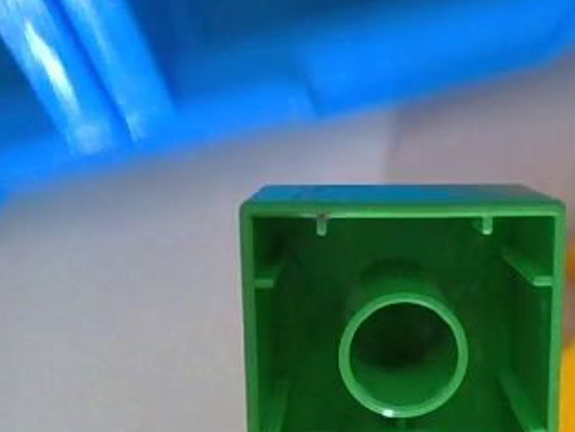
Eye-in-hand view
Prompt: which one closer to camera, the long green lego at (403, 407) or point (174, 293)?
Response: the long green lego at (403, 407)

